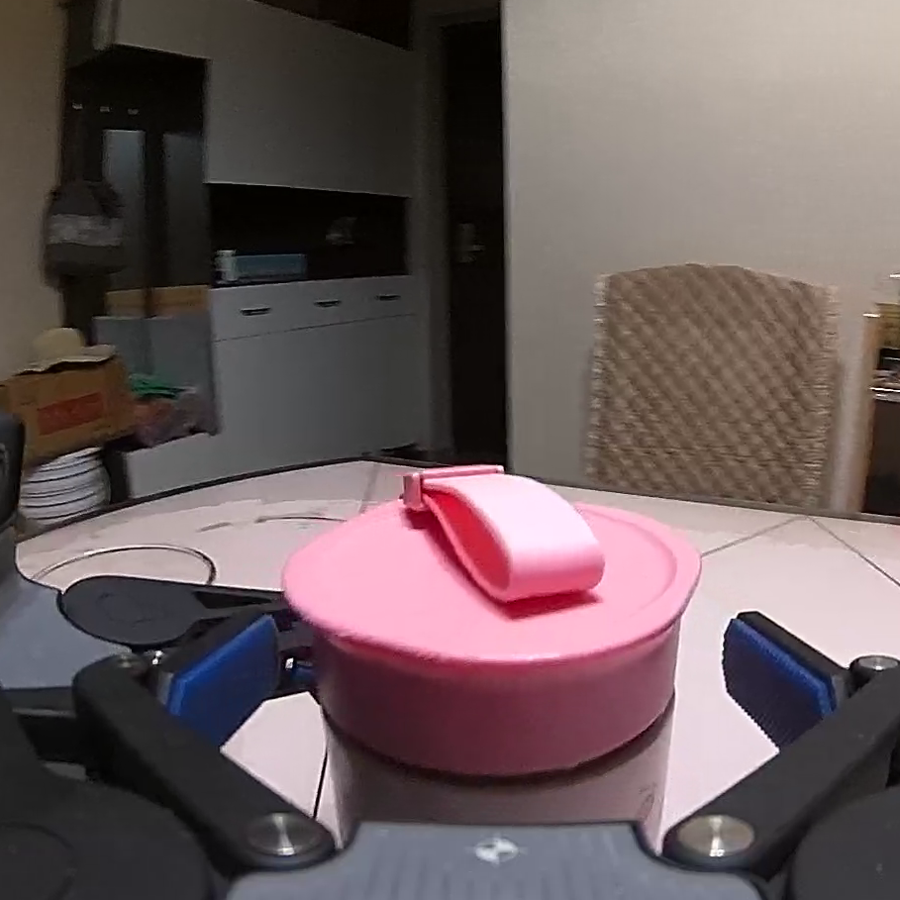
Prompt: Let me know whether the pink cap at (498, 626) exceeds 20 centimeters in width. Answer in JSON.
Response: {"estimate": false}

Prompt: What's the depth to the pink cap at (498, 626)? [cm] Answer in JSON.
Response: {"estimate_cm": 13.2}

